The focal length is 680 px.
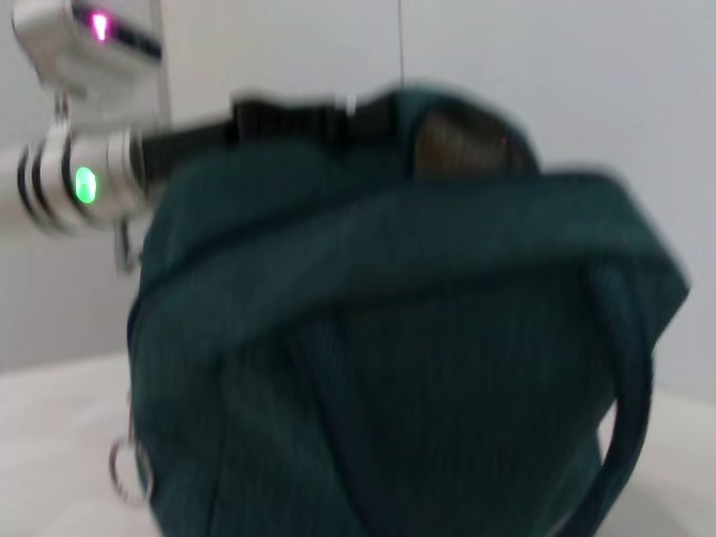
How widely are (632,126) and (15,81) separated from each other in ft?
3.863

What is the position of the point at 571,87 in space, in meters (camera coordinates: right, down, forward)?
(0.173, -0.154, 0.574)

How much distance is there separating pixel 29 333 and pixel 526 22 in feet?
3.786

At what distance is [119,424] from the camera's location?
0.585 metres

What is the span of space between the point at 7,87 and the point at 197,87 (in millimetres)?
382

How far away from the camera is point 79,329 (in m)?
1.396

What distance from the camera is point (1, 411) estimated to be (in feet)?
2.057

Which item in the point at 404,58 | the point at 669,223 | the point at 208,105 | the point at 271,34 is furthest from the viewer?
the point at 208,105

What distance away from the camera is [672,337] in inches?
21.10

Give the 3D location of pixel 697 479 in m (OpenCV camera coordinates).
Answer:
(0.208, 0.131, 0.428)

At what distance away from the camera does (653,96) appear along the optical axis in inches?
20.40

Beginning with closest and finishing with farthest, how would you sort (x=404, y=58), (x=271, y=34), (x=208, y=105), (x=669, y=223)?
(x=669, y=223) < (x=404, y=58) < (x=271, y=34) < (x=208, y=105)

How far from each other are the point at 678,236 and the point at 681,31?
149mm

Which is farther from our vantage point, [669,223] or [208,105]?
[208,105]

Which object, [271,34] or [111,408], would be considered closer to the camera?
[111,408]

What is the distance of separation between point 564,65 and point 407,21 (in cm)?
21.4

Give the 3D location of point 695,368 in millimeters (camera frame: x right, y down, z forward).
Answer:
(252, 75, 523)

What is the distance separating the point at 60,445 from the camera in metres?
0.546

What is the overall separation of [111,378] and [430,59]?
47.2 cm

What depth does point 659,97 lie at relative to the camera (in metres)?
0.515

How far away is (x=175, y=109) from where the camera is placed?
4.333ft

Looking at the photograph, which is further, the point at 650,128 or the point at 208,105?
the point at 208,105

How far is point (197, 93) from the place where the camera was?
1216mm
